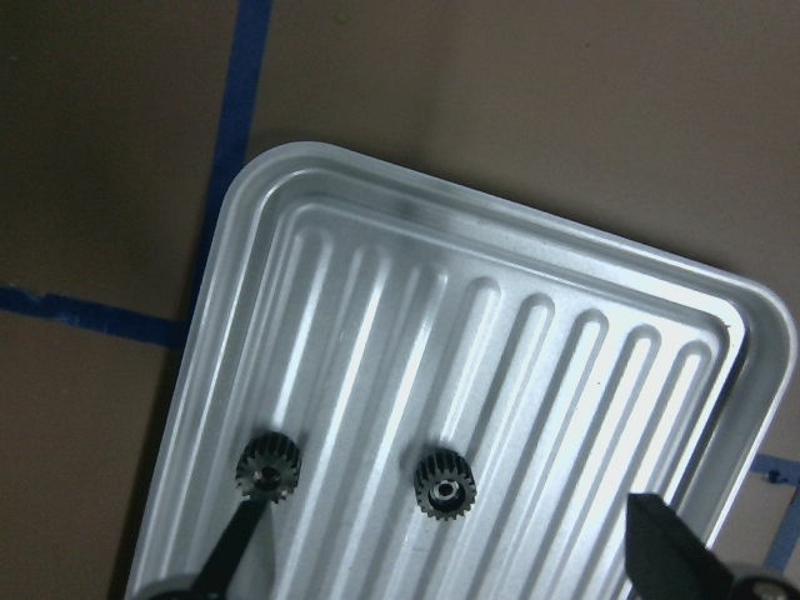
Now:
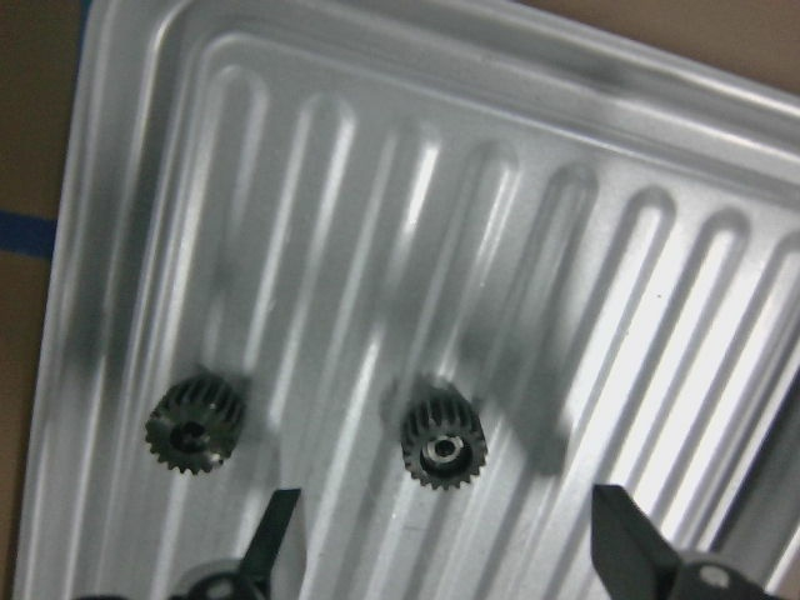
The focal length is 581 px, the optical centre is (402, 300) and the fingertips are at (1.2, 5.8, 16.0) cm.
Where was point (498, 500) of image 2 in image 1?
[483, 529]
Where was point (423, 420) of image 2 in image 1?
[430, 468]
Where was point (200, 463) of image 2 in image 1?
[272, 496]
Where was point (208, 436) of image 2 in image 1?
[278, 477]
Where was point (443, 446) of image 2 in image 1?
[444, 488]
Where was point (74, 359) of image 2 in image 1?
[186, 419]
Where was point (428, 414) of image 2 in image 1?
[434, 464]
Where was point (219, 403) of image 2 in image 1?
[288, 453]
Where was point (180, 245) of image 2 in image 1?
[265, 342]
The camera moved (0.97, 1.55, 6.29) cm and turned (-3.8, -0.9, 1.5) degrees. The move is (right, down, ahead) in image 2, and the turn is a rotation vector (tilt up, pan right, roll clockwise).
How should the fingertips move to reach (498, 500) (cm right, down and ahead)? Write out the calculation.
Same point in image 1: (483, 529)
Lens distortion: small
Corrected for the turn = (483, 529) rotated by (3.8, 0.9, -1.5) degrees = (496, 484)
Parallax in y = 484 − 500 = -16 px
Pixels from centre = 484 − 300 = 184 px
Depth = (focal length × move down − pixels from centre × move ahead) / parallax = (581 × 1.55 − 184 × 6.29) / (-16) = (900.55 − 1157.36) / (-16) = -256.81 / (-16) = 16.1 cm
Right of the camera = (x − centre x) × depth / focal length = (498 − 402) × 16.1 / 581 = 2.7 cm
Down from the camera = (y − centre y) × depth / focal length = (500 − 300) × 16.1 / 581 = 5.5 cm
Offset = (right, down, depth) − fingertips = (2.7, 5.5, 16.1) − (1.2, 5.8, 16.0) = (1.5, -0.3, 0.1) cm
Is that point where the fingertips would close? yes
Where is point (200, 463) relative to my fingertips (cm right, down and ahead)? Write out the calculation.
Same point in image 1: (272, 496)
Lens distortion: small
Corrected for the turn = (272, 496) rotated by (3.8, 0.9, -1.5) degrees = (289, 457)
Parallax in x = 289 − 200 = 89 px
Pixels from centre = 289 − 402 = -113 px
Depth = (focal length × move right − pixels from centre × move ahead) / parallax = (581 × 0.97 − (-113) × 6.29) / 89 = (563.57 − (-710.77)) / 89 = 1274.34 / 89 = 14.3 cm
Right of the camera = (x − centre x) × depth / focal length = (200 − 402) × 14.3 / 581 = -5.0 cm
Down from the camera = (y − centre y) × depth / focal length = (463 − 300) × 14.3 / 581 = 4.0 cm
Offset = (right, down, depth) − fingertips = (-5.0, 4.0, 14.3) − (1.2, 5.8, 16.0) = (-6.2, -1.8, -1.7) cm
Is that point where the fingertips would close? no
